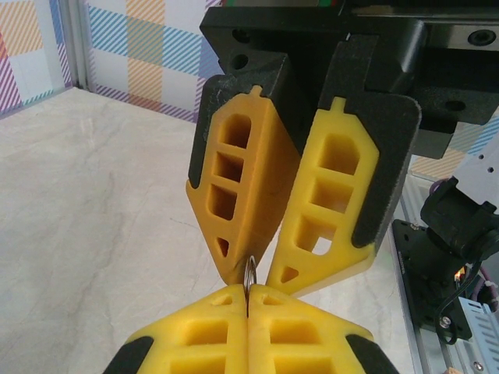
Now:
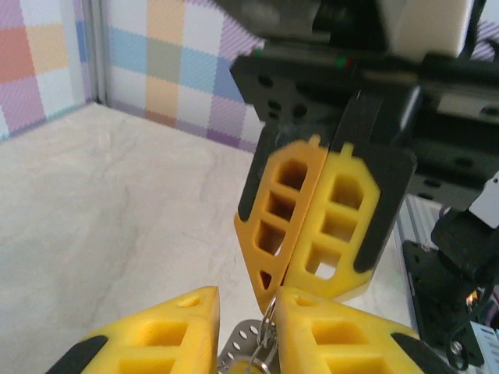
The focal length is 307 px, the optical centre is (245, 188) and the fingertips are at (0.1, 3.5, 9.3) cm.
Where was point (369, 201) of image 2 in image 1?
[366, 163]
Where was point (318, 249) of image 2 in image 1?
[313, 223]
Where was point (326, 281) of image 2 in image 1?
[320, 257]
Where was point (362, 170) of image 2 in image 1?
[356, 128]
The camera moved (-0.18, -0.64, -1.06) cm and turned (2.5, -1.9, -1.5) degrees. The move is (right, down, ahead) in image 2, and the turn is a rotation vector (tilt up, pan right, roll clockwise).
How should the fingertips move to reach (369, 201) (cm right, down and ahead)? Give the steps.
In image 1: (366, 163)
Lens distortion: small
With the camera's turn undone = (366, 163) rotated by (-2.5, 1.9, 1.5) degrees = (378, 180)
Parallax in y = 180 - 201 = -21 px
Pixels from centre = 180 - 188 = -8 px
Depth = (focal length · move down - pixels from centre · move ahead) / parallax = (307 · (-0.64) - (-8) · (-1.06)) / (-21) = (-196.48 - 8.48) / (-21) = -204.96 / (-21) = 9.8 cm
Right of the camera = (x - centre x) · depth / focal length = (369 - 245) · 9.8 / 307 = 4.0 cm
Down from the camera = (y - centre y) · depth / focal length = (201 - 188) · 9.8 / 307 = 0.4 cm
From the fingertips = (right, down, depth) - fingertips = (4.0, 0.4, 9.8) - (0.1, 3.5, 9.3) = (3.9, -3.1, 0.5) cm
Between the fingers? no
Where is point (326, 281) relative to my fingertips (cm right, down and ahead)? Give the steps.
In image 1: (320, 257)
Lens distortion: too large to triangulate
Depth by eye ≈ 9.7 cm
Right of the camera = (x - centre x) · depth / focal length = (326 - 245) · 9.7 / 307 = 2.6 cm
Down from the camera = (y - centre y) · depth / focal length = (281 - 188) · 9.7 / 307 = 2.9 cm
From the fingertips = (right, down, depth) - fingertips = (2.6, 2.9, 9.7) - (0.1, 3.5, 9.3) = (2.5, -0.6, 0.4) cm
Between the fingers? maybe
